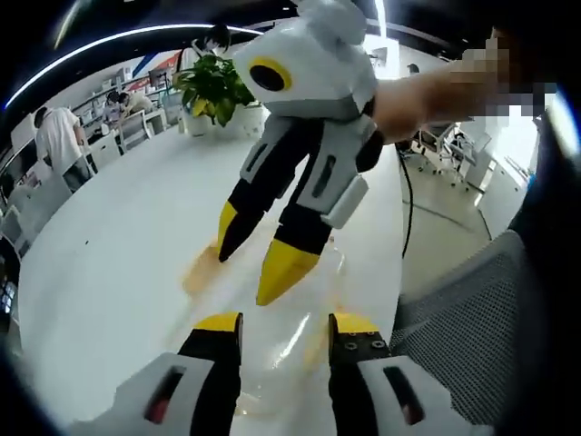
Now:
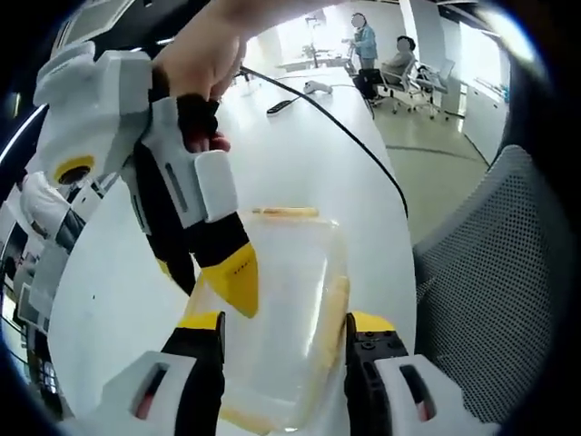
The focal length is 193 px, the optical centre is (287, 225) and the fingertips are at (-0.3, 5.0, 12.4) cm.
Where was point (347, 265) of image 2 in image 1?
[342, 291]
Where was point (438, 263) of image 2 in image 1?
[417, 316]
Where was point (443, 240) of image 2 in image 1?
[426, 297]
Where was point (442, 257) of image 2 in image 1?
[421, 311]
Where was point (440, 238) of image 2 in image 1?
[424, 295]
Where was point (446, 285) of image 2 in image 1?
[419, 335]
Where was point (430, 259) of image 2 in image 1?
[410, 311]
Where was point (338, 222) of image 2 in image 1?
[345, 254]
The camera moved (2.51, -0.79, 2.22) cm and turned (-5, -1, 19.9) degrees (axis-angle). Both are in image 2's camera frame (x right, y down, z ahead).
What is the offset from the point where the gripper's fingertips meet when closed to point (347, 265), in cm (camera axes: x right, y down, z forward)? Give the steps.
Match in image 1: (342, 291)
Lens distortion: too large to triangulate
Depth ≈ 20.4 cm
Right of the camera ≈ 6.6 cm
Down from the camera ≈ 4.5 cm
From the fingertips = (right, down, depth) - fingertips = (6.6, 4.5, 20.4) - (-0.3, 5.0, 12.4) = (6.9, -0.5, 8.0) cm
If I closed now, would that point be between the fingertips? no
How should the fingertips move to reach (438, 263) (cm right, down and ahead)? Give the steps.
Match in image 1: (417, 316)
Lens distortion: too large to triangulate
Depth ≈ 16.1 cm
Right of the camera ≈ 16.7 cm
Down from the camera ≈ 4.3 cm
From the fingertips = (right, down, depth) - fingertips = (16.7, 4.3, 16.1) - (-0.3, 5.0, 12.4) = (17.0, -0.7, 3.7) cm
If I closed now, would that point be between the fingertips? no
